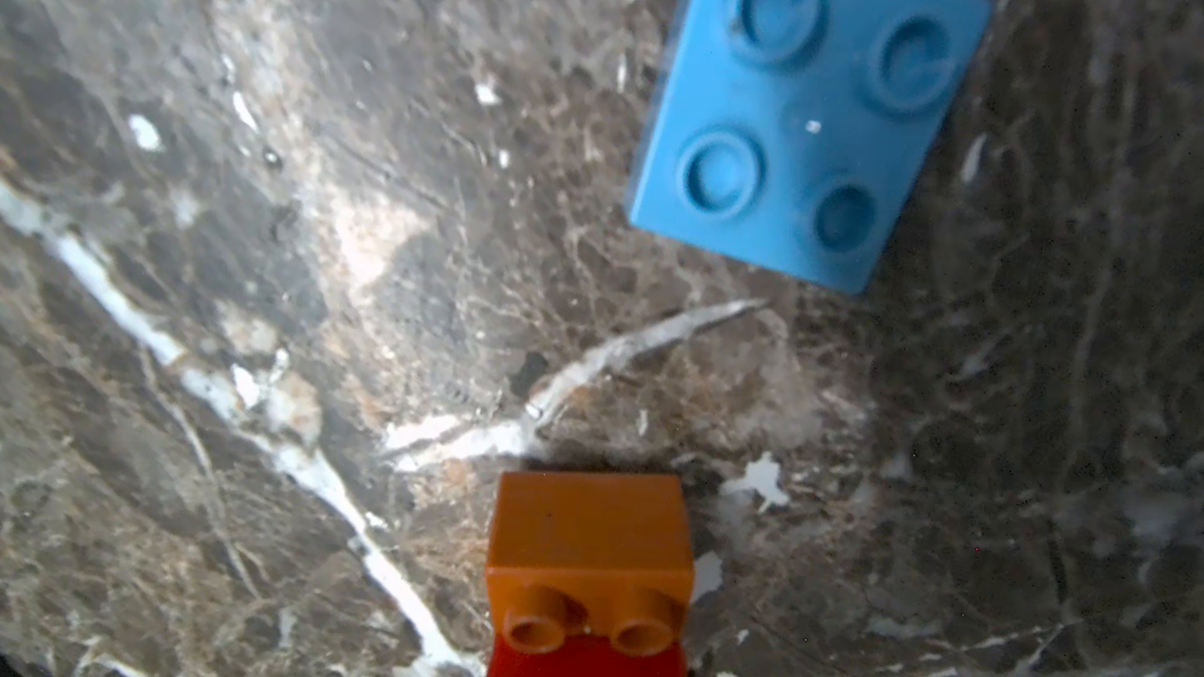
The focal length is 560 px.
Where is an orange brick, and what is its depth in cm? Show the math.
Pixel: (589, 541)
Opposite edges: (487, 561), (692, 566)
Span in pixels = √((692 − 487)² + (566 − 561)²) = 205 px
Actual span ≈ 3.1 cm
Distance = focal length × actual span / span in pixels = 560 × 3.1 / 205 = 8.5 cm
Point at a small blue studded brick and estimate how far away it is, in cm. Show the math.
Pixel: (823, 46)
Opposite edges: (670, 59), (926, 154)
Span in pixels = √((926 − 670)² + (154 − 59)²) = 273 px
Actual span ≈ 3.2 cm
Distance = focal length × actual span / span in pixels = 560 × 3.2 / 273 = 6.6 cm
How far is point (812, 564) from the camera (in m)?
0.114
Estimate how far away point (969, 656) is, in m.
0.123
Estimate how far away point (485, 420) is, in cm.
10.4
